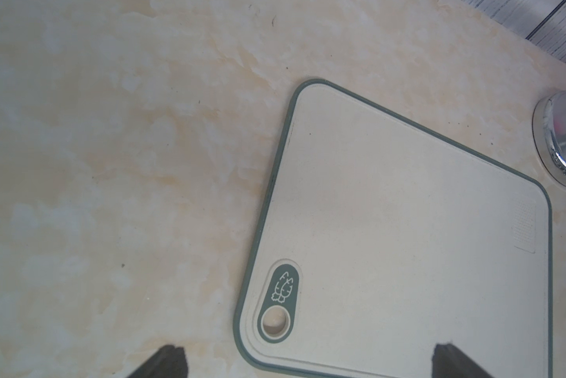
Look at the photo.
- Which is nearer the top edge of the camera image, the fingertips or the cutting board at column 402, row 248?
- the cutting board at column 402, row 248
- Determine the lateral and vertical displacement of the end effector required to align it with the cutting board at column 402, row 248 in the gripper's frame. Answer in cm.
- right: 12.1 cm, then down: 9.7 cm
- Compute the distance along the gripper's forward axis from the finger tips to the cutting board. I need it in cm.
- 17.4 cm
